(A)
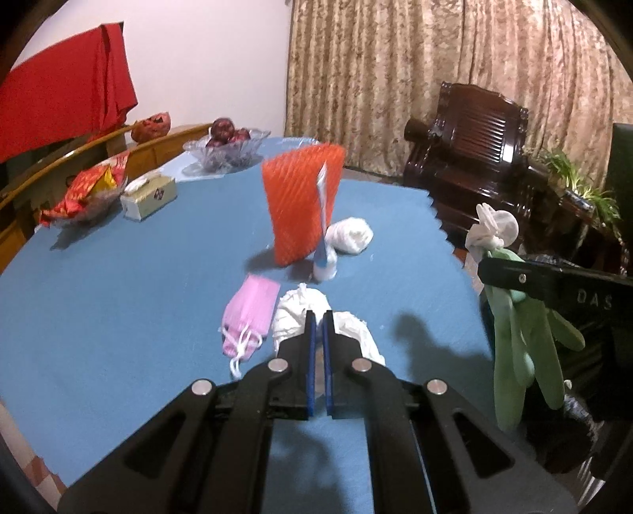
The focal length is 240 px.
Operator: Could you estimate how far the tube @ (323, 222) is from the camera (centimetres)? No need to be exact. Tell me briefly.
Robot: The tube @ (323, 222) sits about 23 centimetres away.
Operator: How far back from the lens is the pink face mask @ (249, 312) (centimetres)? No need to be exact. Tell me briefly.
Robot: The depth is 22 centimetres.
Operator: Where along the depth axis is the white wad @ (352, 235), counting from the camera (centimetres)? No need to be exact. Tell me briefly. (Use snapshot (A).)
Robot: I'd say 32 centimetres.
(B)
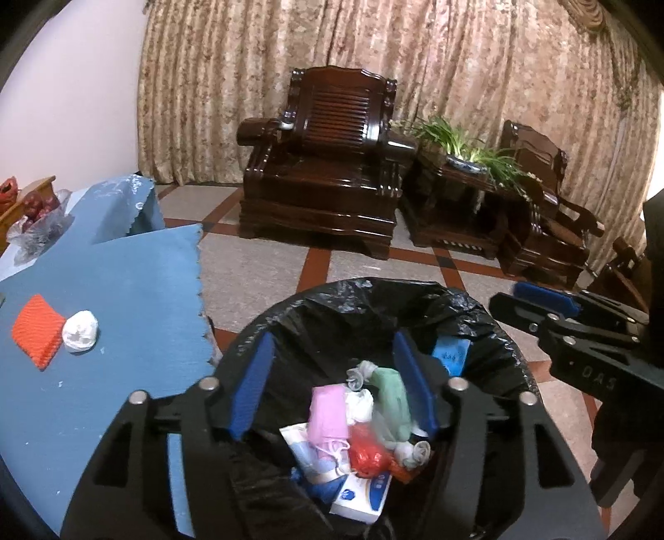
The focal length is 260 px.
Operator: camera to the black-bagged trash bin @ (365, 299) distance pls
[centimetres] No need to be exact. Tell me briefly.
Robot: 31 centimetres.
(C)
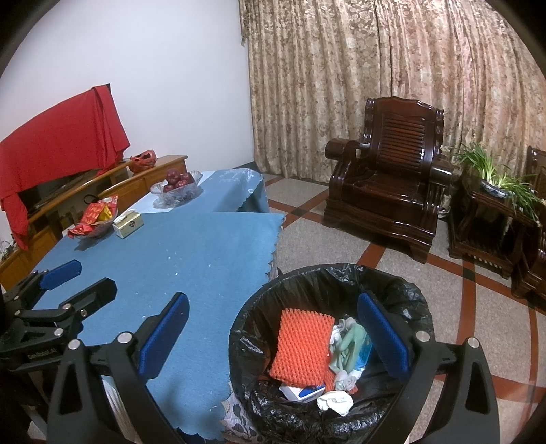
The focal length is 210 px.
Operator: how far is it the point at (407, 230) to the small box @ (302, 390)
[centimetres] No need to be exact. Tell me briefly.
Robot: About 114 centimetres.
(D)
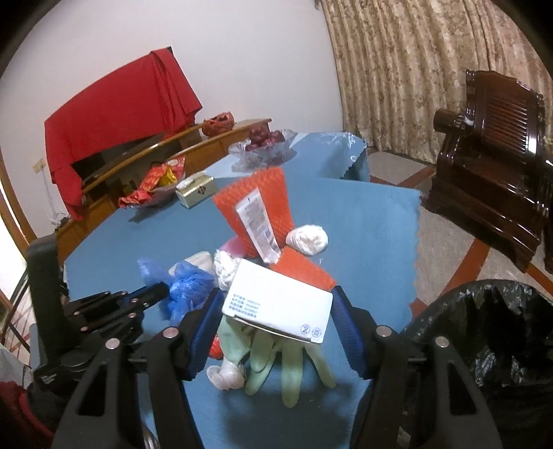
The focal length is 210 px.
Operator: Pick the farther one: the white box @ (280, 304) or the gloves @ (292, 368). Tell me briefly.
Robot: The gloves is deeper.
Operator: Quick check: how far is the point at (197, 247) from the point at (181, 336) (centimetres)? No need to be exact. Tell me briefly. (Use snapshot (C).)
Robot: I get 29 centimetres.
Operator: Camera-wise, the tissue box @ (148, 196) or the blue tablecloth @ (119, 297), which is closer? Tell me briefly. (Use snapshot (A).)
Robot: The blue tablecloth.
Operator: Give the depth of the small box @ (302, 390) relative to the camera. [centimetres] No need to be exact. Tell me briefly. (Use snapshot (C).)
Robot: Depth: 30 centimetres.
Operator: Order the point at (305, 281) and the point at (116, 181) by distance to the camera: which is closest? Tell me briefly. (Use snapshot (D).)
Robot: Pretty sure it's the point at (305, 281).
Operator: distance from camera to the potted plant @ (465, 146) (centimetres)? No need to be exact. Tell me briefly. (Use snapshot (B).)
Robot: Somewhere near 126 centimetres.
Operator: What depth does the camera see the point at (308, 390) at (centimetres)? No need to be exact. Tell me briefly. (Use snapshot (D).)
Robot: 18 centimetres.
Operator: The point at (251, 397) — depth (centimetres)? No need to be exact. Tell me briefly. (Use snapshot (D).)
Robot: Depth: 18 centimetres.
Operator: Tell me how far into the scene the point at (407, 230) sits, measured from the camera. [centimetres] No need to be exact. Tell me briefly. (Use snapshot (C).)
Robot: Roughly 109 centimetres from the viewpoint.
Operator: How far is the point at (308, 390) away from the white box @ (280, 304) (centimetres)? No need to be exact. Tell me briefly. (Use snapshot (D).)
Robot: Straight line: 15 centimetres.
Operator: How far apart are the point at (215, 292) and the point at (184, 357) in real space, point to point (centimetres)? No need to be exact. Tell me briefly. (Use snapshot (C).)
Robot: Around 16 centimetres, point to point.
